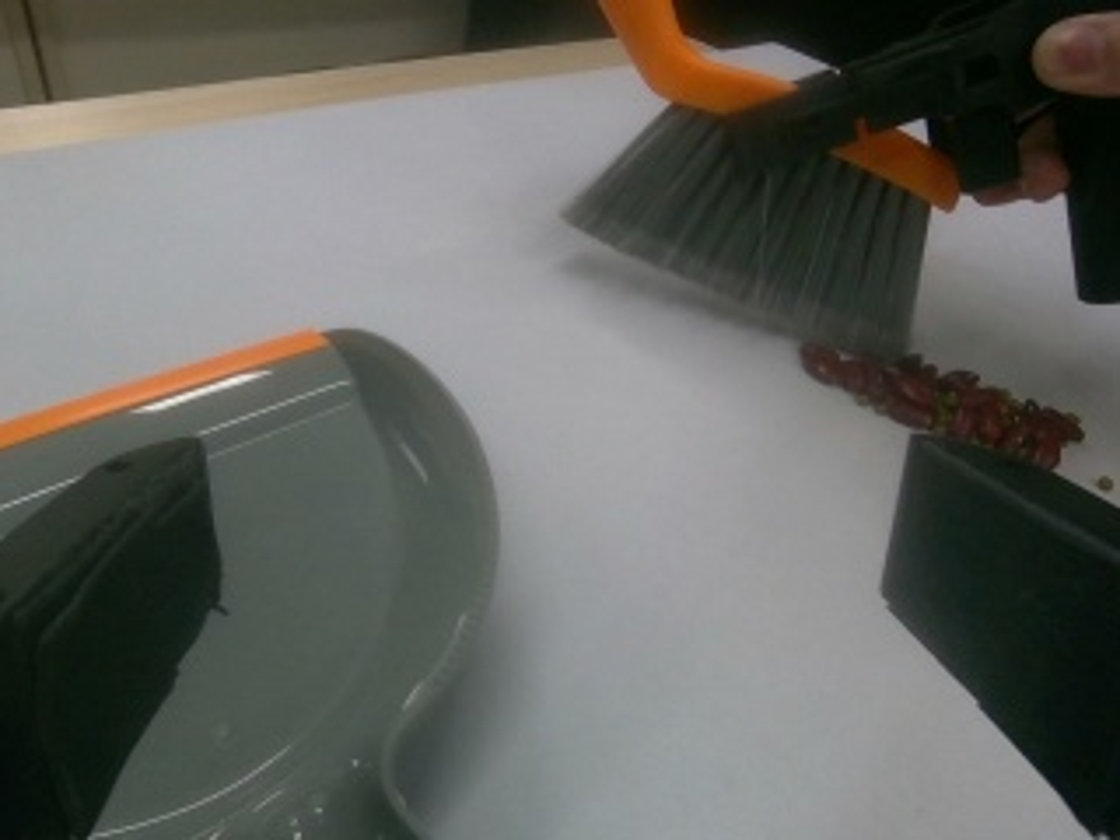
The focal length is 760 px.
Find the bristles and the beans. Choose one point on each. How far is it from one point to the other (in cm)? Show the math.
Bristles: at (761, 218), depth ≈ 28.2 cm
Beans: at (939, 400), depth ≈ 27.5 cm
Offset in the image plane ≈ 9.3 cm
Depth offset = 28.2 − 27.5 = 0.7 cm
Straight-line distance = √(offset in the image plane² + depth offset²) = √(9.3² + 0.7²) = 9.3 cm
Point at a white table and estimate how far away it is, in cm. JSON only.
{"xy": [260, 229], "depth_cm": 31.3}
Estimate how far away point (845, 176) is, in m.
0.278
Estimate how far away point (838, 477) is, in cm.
24.8
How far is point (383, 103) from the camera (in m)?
0.429
